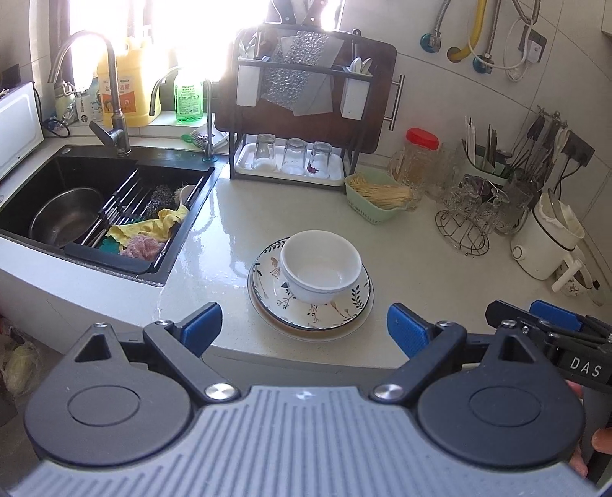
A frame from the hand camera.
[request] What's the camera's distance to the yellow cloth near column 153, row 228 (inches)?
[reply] Roughly 22.8 in
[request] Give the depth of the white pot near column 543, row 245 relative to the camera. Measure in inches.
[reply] Roughly 21.1 in
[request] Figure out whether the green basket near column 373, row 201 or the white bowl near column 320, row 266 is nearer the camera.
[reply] The white bowl
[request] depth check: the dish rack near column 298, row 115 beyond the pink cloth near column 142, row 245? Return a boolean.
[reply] True
